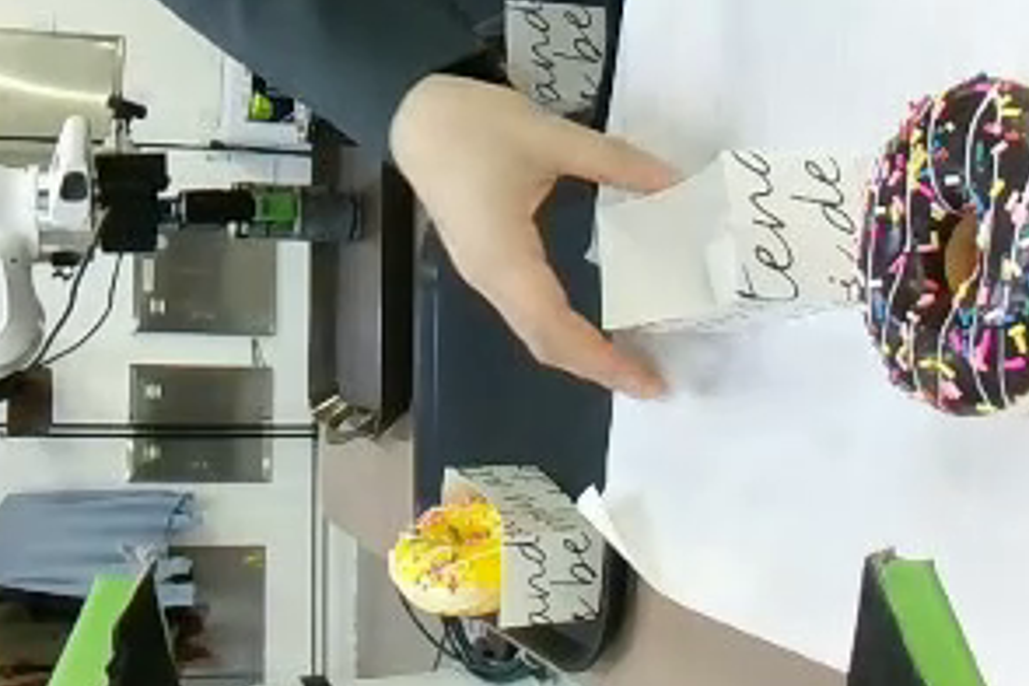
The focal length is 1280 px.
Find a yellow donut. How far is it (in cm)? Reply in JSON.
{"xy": [446, 561], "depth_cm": 62.8}
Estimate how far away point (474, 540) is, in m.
0.63
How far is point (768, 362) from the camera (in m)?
0.44
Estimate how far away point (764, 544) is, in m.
0.44
